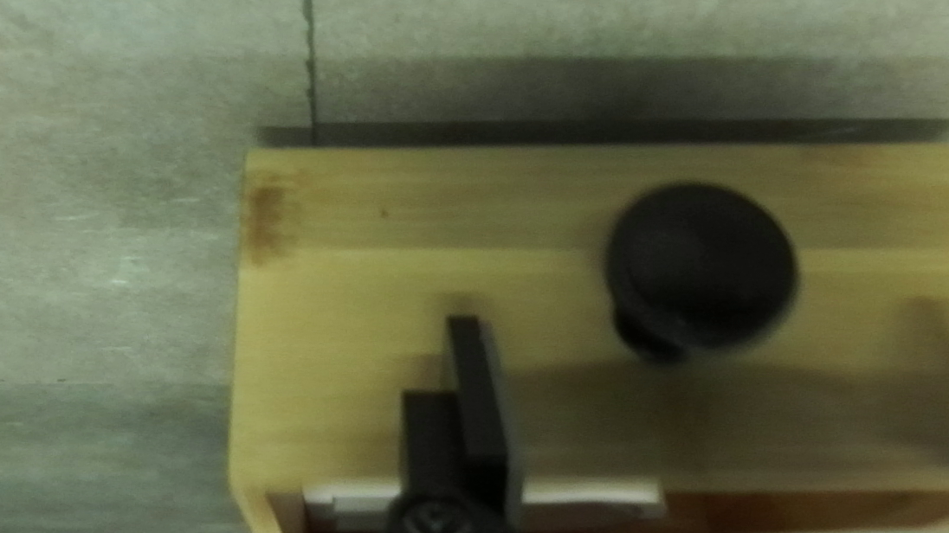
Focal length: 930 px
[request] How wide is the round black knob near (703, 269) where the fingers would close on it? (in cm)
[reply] 3.2
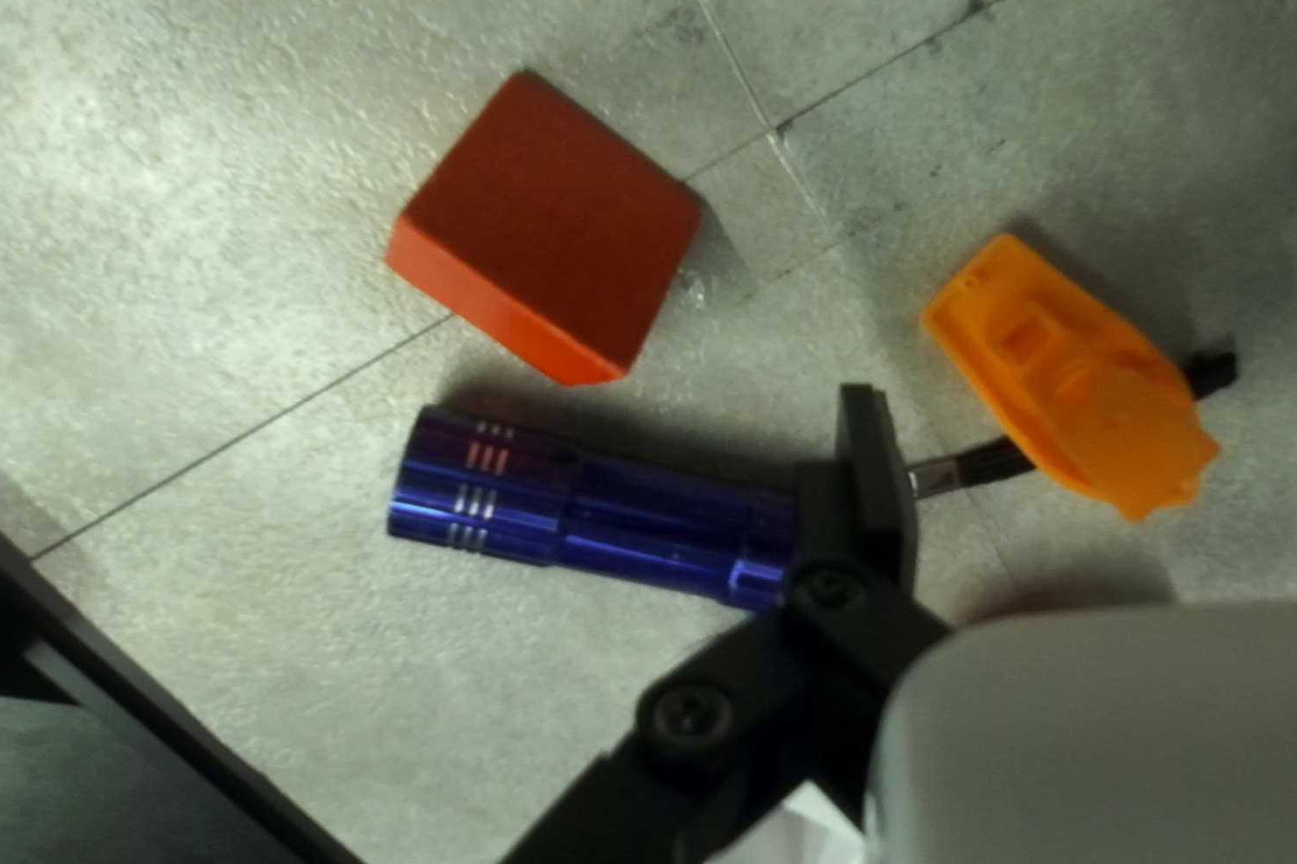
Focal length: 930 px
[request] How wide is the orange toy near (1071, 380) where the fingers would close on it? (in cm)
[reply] 2.9
